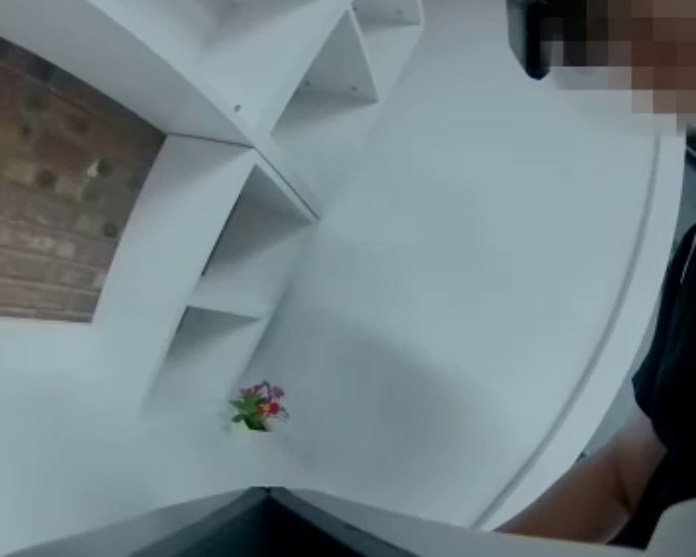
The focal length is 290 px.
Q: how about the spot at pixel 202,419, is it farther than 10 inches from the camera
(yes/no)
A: yes
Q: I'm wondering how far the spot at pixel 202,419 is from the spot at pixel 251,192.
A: roughly 21 inches
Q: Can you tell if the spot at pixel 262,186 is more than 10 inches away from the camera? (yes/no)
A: yes
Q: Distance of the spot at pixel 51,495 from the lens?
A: 7 inches from the camera.
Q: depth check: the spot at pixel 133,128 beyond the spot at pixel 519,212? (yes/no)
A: no
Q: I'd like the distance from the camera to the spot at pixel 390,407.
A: Somewhere near 29 inches.
